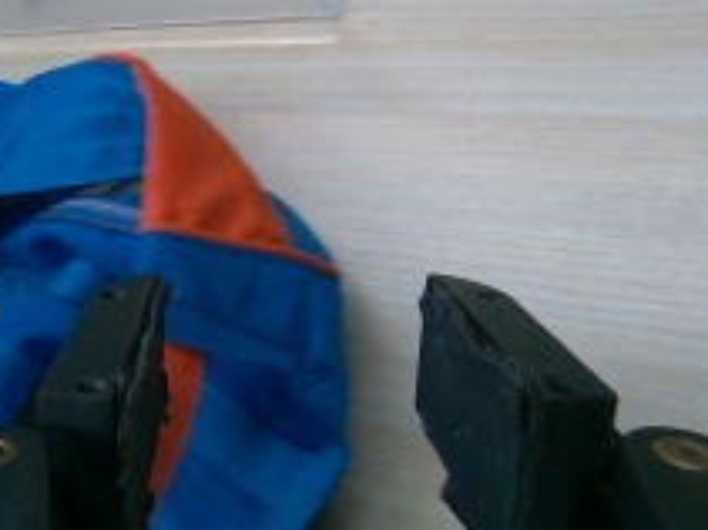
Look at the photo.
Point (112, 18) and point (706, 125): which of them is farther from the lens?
point (112, 18)

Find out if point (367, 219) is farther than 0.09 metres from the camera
yes

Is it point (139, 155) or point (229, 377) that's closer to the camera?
point (229, 377)

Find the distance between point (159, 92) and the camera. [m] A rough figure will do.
0.15

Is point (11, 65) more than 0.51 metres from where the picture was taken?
no

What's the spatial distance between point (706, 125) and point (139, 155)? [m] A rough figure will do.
0.13

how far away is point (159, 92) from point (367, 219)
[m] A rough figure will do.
0.06

